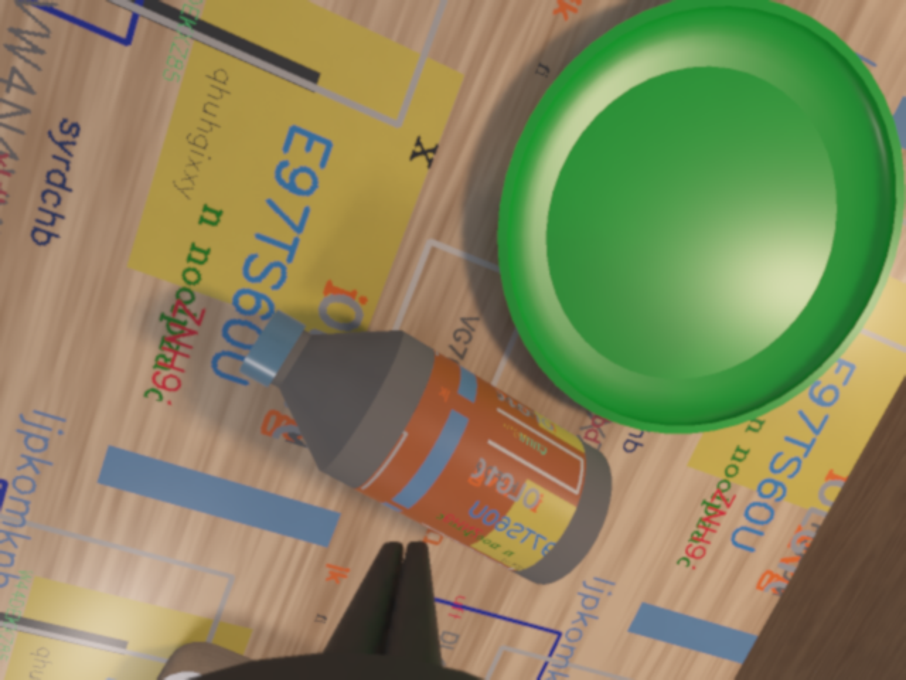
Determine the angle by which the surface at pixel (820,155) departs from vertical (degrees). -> 89
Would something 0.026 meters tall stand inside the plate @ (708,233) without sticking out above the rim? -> no
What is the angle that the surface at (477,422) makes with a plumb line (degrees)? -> 48
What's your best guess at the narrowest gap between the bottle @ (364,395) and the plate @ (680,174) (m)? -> 0.016
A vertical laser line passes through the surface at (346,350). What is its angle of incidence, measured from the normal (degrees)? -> 61
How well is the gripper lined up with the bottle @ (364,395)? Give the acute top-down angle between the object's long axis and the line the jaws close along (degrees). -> 34
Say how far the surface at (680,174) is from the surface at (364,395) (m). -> 0.184
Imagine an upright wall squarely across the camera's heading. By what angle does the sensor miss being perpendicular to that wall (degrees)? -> 15
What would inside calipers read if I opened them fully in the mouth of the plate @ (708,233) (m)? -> 0.194
